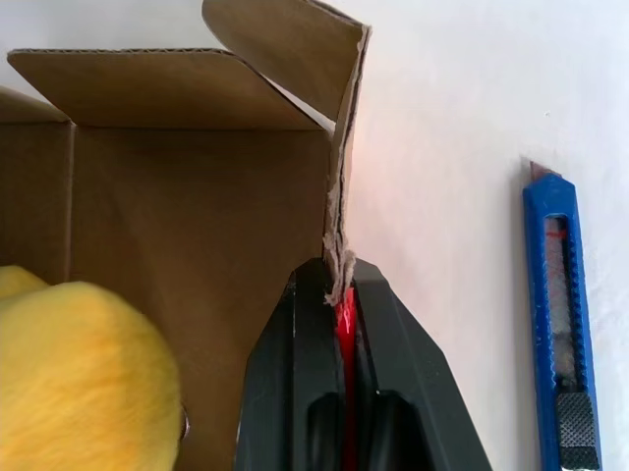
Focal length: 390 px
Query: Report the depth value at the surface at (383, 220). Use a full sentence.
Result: The surface at (383, 220) lies at roughly 12.1 centimetres from the camera.
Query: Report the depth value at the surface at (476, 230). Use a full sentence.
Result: The surface at (476, 230) lies at roughly 11.8 centimetres from the camera.
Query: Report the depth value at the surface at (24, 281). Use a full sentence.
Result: The surface at (24, 281) lies at roughly 10.3 centimetres from the camera.
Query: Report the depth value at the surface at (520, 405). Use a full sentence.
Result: The surface at (520, 405) lies at roughly 11.3 centimetres from the camera.
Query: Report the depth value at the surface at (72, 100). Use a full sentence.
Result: The surface at (72, 100) lies at roughly 12.3 centimetres from the camera.
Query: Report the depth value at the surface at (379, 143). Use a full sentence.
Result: The surface at (379, 143) lies at roughly 12.1 centimetres from the camera.
